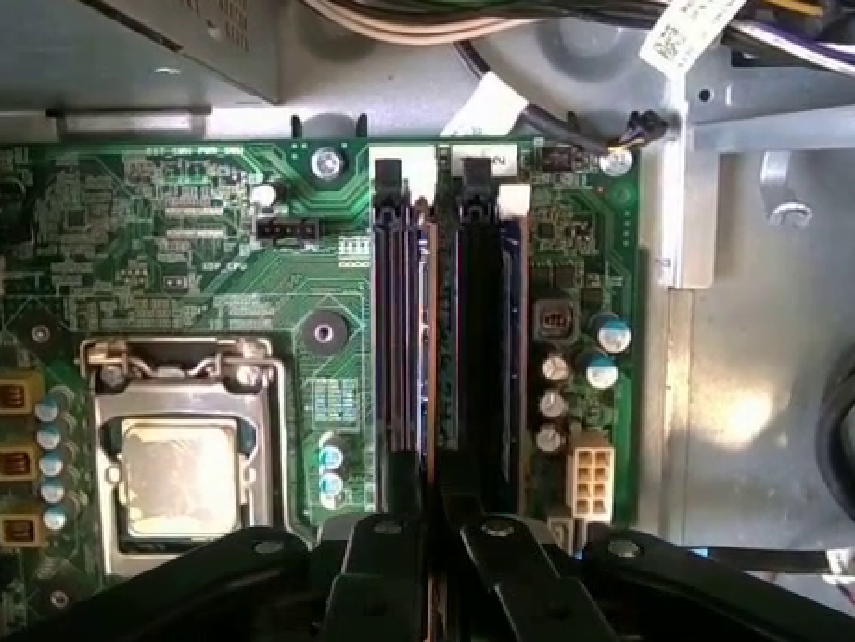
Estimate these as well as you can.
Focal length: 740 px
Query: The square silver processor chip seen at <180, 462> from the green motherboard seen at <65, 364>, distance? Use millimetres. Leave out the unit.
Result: 40
